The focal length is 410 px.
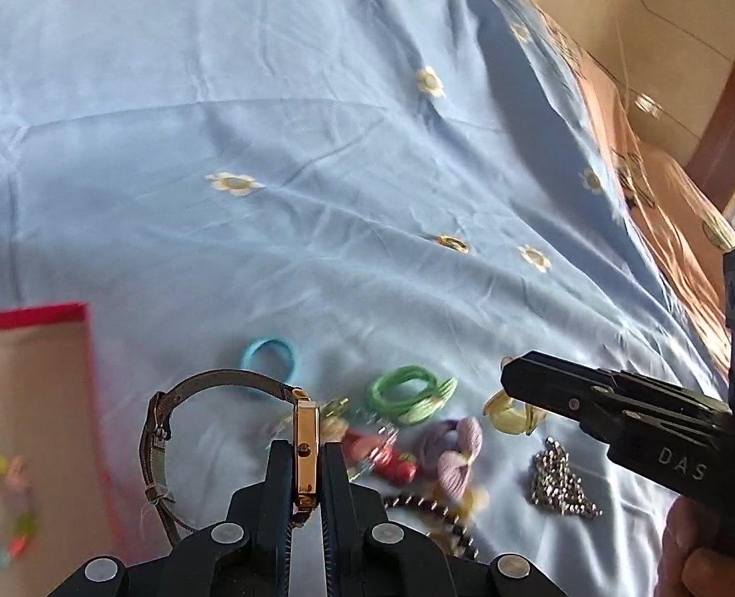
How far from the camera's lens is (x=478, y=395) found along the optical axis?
269 mm

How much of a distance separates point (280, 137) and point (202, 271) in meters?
0.210

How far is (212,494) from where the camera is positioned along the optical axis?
0.167 m

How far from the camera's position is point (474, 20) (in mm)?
590

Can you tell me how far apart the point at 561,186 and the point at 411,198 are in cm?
32.7

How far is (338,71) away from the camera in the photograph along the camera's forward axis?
447mm

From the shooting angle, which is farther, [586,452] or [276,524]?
[586,452]

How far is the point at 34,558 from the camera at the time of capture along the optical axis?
10.5 cm

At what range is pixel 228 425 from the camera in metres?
0.198

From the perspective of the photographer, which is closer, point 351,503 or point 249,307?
point 351,503

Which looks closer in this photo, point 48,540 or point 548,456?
point 48,540

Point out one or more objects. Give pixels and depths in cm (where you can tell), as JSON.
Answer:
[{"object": "gold wristwatch", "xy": [304, 444], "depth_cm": 11.0}, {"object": "silver chain", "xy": [558, 478]}, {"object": "blue hair tie", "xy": [270, 358]}, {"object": "purple bow", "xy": [456, 448], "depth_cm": 21.9}, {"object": "brown mesh strap", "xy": [164, 437]}]

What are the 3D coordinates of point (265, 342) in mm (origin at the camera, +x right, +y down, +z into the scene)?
(-61, 26, 238)

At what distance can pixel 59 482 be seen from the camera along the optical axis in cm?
13.6

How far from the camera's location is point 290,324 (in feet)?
0.840

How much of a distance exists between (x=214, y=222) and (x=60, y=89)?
0.728ft

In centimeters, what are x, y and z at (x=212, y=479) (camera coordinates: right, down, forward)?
(-7.3, 8.6, 17.3)

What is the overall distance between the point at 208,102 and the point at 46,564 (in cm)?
41.4
